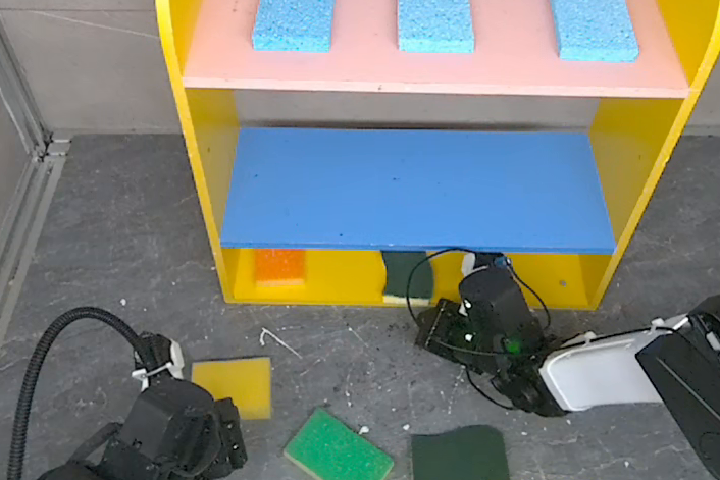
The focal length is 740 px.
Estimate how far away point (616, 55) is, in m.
0.73
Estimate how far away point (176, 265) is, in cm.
106.8
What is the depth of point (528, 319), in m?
0.79
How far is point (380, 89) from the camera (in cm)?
71.4
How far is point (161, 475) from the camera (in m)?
0.61
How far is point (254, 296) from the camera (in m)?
1.02
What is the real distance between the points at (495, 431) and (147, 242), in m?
0.56
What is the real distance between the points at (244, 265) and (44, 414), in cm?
31.4
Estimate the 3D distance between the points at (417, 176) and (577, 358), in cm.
36.4
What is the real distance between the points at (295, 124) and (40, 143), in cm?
43.1
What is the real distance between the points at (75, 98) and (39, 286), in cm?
33.0
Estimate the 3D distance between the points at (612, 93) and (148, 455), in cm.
53.2
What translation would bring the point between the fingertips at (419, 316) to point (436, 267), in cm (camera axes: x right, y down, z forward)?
2.9, -6.1, 5.1
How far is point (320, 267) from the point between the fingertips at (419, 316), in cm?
15.5
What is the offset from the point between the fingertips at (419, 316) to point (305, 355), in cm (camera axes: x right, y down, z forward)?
-15.2, 4.8, -1.7
